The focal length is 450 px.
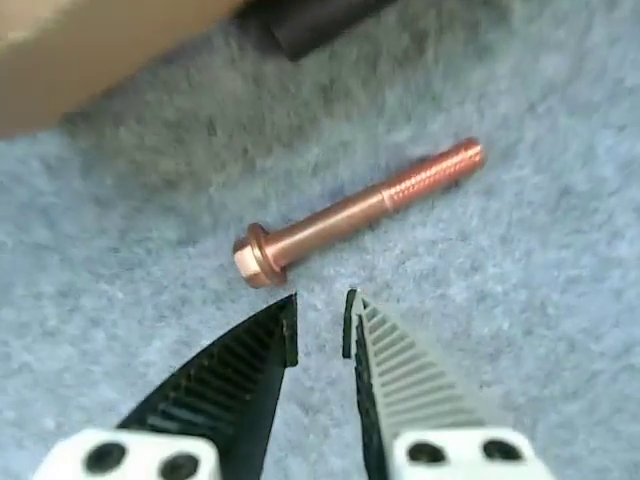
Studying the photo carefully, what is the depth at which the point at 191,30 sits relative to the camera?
110 millimetres

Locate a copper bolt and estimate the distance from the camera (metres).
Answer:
(349, 215), 0.127 metres

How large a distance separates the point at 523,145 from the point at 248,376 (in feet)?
0.31

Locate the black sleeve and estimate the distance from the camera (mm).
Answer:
(310,20), 104 mm

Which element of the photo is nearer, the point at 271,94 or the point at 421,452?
the point at 421,452

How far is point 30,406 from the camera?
16.5 centimetres

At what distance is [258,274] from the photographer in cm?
13.0

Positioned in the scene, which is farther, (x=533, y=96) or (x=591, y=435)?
(x=591, y=435)

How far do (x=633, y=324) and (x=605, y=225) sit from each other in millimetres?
37

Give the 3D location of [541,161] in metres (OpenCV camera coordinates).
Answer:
(0.062, -0.022, 0.128)

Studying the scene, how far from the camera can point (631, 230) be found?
0.438ft

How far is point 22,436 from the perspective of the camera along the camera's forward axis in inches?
6.72

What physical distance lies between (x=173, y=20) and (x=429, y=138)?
7.1cm

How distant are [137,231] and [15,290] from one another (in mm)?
48

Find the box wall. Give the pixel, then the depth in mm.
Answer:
(81, 50), 80 mm

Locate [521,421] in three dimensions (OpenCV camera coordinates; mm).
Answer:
(72, 65, 161)

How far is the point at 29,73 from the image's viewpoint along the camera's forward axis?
3.02 inches

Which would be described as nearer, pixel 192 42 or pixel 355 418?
pixel 192 42

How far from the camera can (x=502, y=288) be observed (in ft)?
0.47

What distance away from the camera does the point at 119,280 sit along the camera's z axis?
5.72 inches
